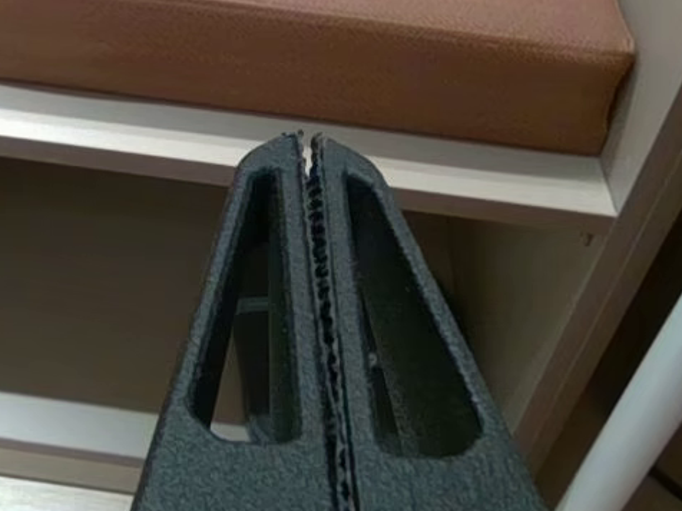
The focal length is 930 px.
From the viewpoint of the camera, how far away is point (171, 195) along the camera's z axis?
3.447 ft

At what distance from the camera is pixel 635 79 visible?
612mm

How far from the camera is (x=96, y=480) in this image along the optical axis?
0.861 metres

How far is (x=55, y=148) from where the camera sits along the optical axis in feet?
1.932

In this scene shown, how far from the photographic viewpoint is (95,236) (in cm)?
99.6

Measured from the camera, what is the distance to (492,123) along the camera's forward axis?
636 millimetres

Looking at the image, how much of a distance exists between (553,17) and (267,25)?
0.602 feet

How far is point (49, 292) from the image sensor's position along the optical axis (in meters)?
0.938

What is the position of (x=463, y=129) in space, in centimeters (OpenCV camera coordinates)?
(7.9, -8.5, 63.9)

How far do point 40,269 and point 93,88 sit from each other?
15.50 inches

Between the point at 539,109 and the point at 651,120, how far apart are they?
0.236 feet

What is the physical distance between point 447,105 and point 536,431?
0.292 m

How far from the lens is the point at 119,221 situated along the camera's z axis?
39.90 inches

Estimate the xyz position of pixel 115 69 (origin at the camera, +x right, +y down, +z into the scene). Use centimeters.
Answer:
(-15.3, -12.5, 60.6)

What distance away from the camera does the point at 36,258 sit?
963 mm

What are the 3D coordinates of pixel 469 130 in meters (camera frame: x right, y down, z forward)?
(0.083, -0.084, 0.641)

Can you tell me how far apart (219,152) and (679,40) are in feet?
0.929
